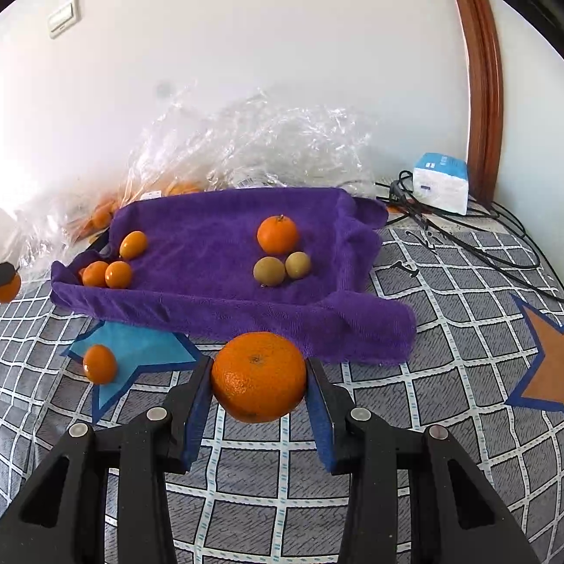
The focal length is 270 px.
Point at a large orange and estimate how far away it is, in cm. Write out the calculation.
Position in the image: (259, 371)
Opposite edges: (211, 377), (306, 377)
Apparent size = 306 - 211 = 95 px
True size ~ 3.9 cm
Depth = focal length * true size / apparent size = 270 * 3.9 / 95 = 11.1 cm
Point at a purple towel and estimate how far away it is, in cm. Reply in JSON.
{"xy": [194, 283], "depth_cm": 26.4}
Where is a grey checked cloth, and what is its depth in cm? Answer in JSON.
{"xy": [257, 496], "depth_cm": 12.3}
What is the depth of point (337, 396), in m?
0.086
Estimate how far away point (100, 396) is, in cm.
18.5
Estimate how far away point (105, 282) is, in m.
0.274
